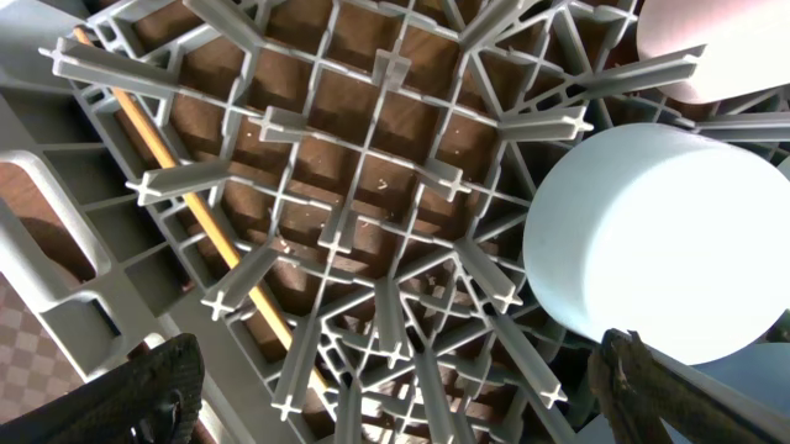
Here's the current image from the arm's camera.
Where's the thin stick relative to you, gripper frame, all three ways? Left: 13.3 centimetres, up: 2.8 centimetres, forward: 14.1 centimetres
